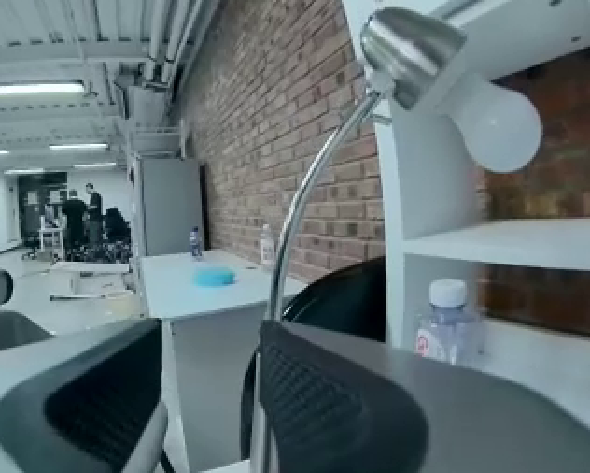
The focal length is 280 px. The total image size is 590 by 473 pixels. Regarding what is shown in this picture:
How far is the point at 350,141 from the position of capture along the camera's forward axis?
841mm

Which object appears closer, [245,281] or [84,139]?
[245,281]

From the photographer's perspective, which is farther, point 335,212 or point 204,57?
point 204,57

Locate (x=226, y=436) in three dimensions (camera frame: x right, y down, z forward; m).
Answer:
(-0.219, 0.790, 0.998)

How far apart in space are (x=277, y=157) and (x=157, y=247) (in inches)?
53.12

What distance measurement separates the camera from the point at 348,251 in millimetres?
930

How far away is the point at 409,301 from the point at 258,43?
132.6 cm

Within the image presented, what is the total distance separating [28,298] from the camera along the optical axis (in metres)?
2.536

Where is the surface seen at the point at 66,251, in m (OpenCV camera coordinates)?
(-3.079, 0.324, 3.067)

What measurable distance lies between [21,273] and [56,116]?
242.5 cm

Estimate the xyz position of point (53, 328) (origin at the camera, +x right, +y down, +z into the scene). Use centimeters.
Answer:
(-225.2, 101.3, 207.9)

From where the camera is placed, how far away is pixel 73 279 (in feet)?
9.356

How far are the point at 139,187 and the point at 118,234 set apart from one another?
1.857 m

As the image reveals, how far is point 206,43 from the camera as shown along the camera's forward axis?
6.116 ft

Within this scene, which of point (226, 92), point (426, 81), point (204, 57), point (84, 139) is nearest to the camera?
point (426, 81)

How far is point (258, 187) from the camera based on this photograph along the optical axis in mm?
1415

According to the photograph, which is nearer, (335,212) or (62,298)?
(335,212)

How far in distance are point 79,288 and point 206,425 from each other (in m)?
3.066

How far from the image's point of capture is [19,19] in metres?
1.218

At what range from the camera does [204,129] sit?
2.134 metres

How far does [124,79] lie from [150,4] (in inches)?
49.16

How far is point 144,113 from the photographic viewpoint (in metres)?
3.106

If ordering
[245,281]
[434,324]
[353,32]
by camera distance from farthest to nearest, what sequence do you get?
[245,281], [353,32], [434,324]
